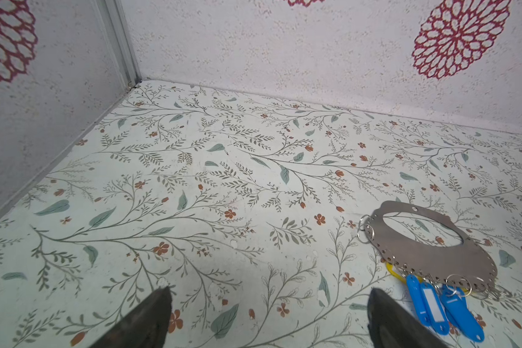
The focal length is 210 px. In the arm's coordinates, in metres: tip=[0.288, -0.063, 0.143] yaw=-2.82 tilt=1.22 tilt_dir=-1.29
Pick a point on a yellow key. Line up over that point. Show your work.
Yellow key: at (390, 270)
Going straight down, the gripper lands at: (248, 347)
Offset right in the picture ≈ 0.173 m
Offset up in the picture ≈ 0.073 m
Picture right, in the arm's axes = (cos(yaw), sin(yaw)) = (cos(-2.82), sin(-2.82)) = (-0.949, -0.316)
Picture up, in the arm's axes = (-sin(yaw), cos(yaw)) = (0.316, -0.949)
Move = offset right × picture right + offset up × picture up = 0.173 × (-0.949, -0.316) + 0.073 × (0.316, -0.949) = (-0.141, -0.124) m
Target = tip + move = (0.288, -0.063) + (-0.141, -0.124) = (0.147, -0.187) m
Length of the move = √((-0.141)² + (-0.124)²) = 0.188 m
Already lined up (within 0.02 m)? 0.188 ≥ 0.02, so no
